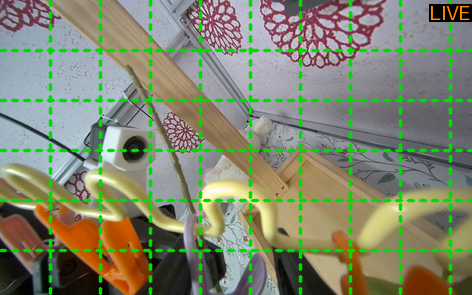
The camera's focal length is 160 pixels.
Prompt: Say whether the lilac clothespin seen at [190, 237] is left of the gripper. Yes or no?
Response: yes

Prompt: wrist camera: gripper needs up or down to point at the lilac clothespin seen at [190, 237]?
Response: up

